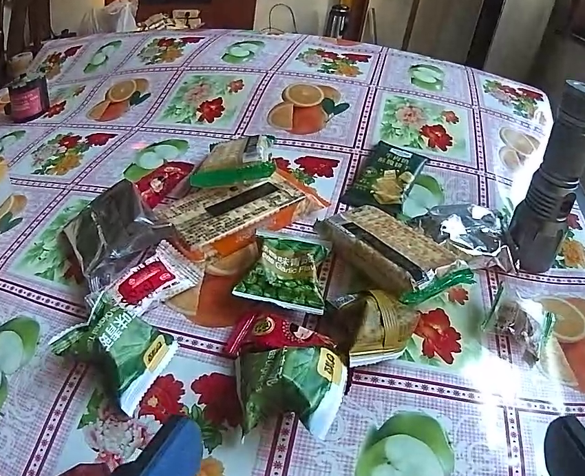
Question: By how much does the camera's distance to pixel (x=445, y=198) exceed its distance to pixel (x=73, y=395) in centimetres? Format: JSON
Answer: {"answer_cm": 16}

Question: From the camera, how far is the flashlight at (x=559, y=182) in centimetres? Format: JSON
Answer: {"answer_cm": 26}

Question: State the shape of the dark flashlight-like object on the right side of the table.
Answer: It is a long cylinder with a ridged body.

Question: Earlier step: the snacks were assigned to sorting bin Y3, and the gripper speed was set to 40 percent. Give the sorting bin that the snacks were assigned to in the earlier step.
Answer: Bin Y3

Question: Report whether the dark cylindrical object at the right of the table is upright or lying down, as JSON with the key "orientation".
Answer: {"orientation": "upright"}

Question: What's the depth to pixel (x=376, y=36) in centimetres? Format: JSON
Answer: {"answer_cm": 211}

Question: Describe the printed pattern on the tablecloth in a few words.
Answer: Fruit and flowers in a grid

